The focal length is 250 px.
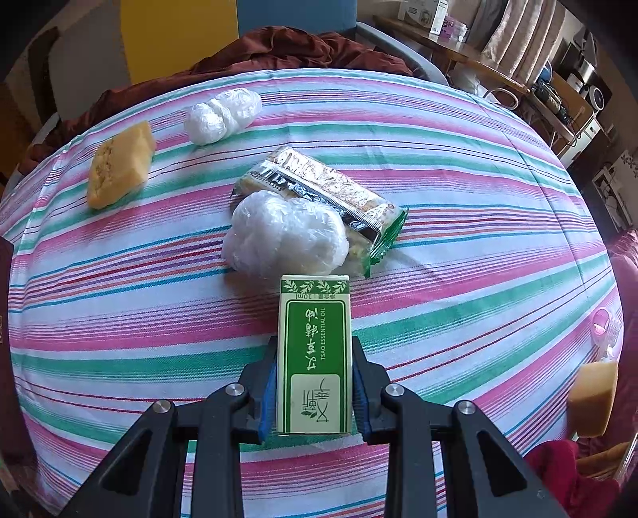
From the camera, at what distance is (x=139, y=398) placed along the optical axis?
10.5cm

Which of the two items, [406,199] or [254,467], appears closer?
[254,467]

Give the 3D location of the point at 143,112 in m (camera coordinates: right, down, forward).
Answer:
(-0.217, -0.212, 0.201)

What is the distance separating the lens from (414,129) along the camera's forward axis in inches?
8.10

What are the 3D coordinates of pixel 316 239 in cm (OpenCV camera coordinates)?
(0.1, -1.8, 11.1)

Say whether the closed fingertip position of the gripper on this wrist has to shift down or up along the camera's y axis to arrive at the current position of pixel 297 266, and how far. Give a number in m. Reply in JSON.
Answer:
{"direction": "up", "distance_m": 0.042}

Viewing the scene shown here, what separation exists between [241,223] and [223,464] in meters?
0.111

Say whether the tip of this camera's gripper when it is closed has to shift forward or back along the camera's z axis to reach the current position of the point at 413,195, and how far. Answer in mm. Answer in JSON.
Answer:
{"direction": "forward", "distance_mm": 41}

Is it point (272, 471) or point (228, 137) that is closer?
point (272, 471)

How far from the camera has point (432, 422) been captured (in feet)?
0.212

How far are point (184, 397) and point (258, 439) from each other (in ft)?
0.231

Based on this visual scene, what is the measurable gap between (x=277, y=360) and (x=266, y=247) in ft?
0.170

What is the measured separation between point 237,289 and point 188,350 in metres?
0.045

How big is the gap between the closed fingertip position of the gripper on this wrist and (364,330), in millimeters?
28

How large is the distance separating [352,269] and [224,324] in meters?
0.078

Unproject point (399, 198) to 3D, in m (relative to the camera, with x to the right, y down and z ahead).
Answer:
(0.064, -0.060, 0.168)

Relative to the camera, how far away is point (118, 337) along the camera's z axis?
0.116m

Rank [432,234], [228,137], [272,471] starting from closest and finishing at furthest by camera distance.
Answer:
1. [272,471]
2. [432,234]
3. [228,137]

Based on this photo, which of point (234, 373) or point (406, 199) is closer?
point (234, 373)

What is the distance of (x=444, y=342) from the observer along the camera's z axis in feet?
0.424

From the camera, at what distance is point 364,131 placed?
195 mm

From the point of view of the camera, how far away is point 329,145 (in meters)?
0.184

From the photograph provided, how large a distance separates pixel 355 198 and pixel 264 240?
65 millimetres

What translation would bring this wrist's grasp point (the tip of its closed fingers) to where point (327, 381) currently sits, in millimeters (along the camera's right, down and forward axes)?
(4, 5, -37)

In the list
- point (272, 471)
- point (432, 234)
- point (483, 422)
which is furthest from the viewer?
point (432, 234)

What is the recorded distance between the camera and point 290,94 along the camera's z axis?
21.4 cm

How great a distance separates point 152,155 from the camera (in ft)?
0.552
